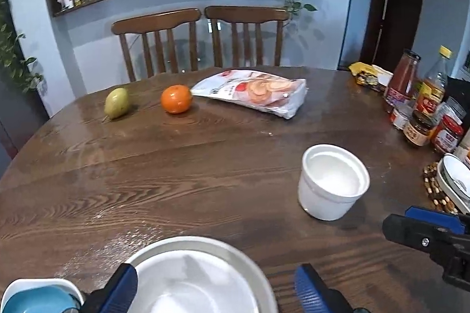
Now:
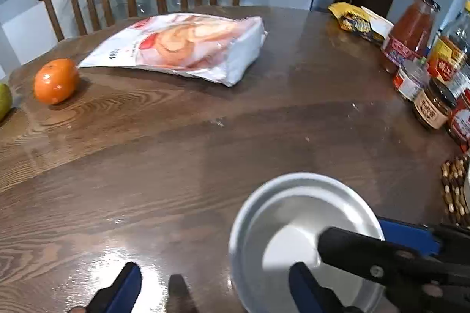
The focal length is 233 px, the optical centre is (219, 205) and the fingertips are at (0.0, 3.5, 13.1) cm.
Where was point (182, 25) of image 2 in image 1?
[260, 80]
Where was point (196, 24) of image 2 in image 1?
[269, 80]
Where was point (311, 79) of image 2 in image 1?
[336, 117]
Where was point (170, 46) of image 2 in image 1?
[256, 91]
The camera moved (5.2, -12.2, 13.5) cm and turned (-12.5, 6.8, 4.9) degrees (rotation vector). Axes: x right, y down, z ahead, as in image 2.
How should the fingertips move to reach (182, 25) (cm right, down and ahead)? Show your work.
Match in image 1: (260, 80)
Lens distortion: too large to triangulate
Depth: about 20.0 cm
Right of the camera: about -4.1 cm
Down from the camera: about -20.0 cm
Offset = (right, down, depth) - fingertips = (-4.1, -20.0, 20.0) - (0.0, 3.5, 13.1) = (-4.1, -23.5, 6.9) cm
Between the fingers? no
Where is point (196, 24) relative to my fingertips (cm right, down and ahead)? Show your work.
Match in image 1: (269, 80)
Lens distortion: too large to triangulate
Depth: about 19.5 cm
Right of the camera: about -2.4 cm
Down from the camera: about -19.4 cm
Offset = (right, down, depth) - fingertips = (-2.4, -19.4, 19.5) - (0.0, 3.5, 13.1) = (-2.4, -22.9, 6.4) cm
Between the fingers? no
